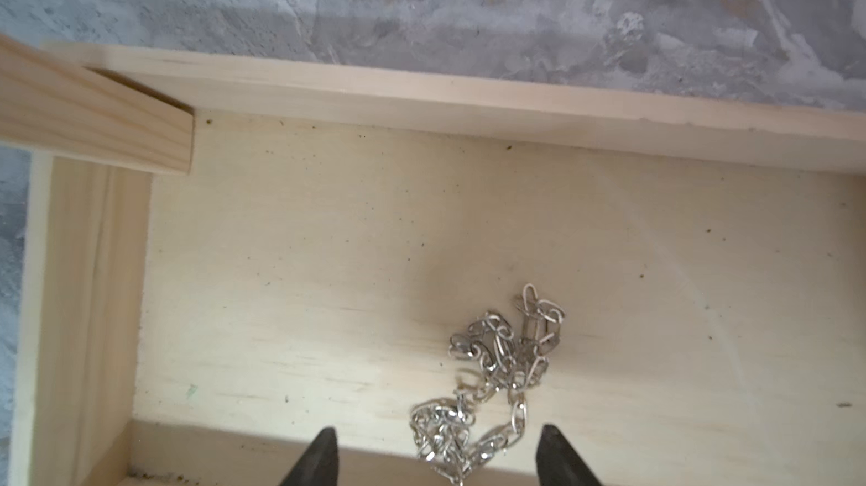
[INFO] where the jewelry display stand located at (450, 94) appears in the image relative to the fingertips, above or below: Above.
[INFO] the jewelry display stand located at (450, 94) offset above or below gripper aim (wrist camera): Up: 7.5 centimeters.
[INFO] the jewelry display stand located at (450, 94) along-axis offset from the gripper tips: 4.8 centimeters.
